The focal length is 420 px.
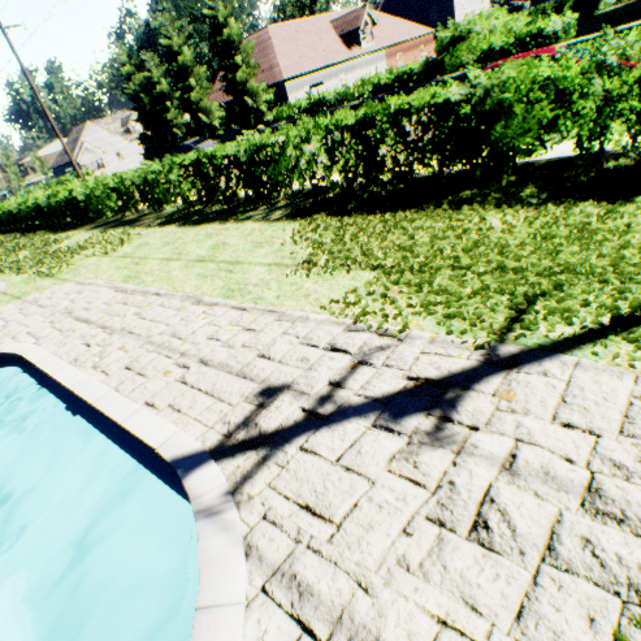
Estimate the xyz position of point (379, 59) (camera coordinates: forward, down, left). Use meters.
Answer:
(43.21, -25.41, -5.55)

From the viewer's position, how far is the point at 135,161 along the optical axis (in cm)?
7095

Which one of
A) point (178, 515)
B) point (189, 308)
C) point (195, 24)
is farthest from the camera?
point (195, 24)

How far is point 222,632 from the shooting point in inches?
89.9

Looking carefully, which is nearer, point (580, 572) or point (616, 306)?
point (580, 572)

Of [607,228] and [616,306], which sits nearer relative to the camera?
[616,306]

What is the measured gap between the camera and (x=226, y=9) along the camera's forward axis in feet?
104

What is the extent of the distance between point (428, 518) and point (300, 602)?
96 centimetres

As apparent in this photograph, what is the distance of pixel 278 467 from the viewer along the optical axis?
337 centimetres

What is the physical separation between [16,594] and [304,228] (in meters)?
8.47

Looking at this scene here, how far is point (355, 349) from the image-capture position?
15.1 feet

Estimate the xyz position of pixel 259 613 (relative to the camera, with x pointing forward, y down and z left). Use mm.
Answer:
(2377, 1773, 372)

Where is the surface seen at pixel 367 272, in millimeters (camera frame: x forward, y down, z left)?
(6350, -698, -680)

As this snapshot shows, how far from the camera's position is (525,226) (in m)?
6.17

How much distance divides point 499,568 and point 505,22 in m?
34.9

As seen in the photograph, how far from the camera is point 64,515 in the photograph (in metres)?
7.57

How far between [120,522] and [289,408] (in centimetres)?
540

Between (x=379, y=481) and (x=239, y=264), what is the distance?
616 centimetres

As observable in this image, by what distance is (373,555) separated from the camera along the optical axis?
99.8 inches

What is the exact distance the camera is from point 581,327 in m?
3.93

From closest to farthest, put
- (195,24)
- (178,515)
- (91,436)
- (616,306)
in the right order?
(616,306) < (178,515) < (91,436) < (195,24)

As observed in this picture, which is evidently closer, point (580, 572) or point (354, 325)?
point (580, 572)

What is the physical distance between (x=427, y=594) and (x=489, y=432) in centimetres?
132
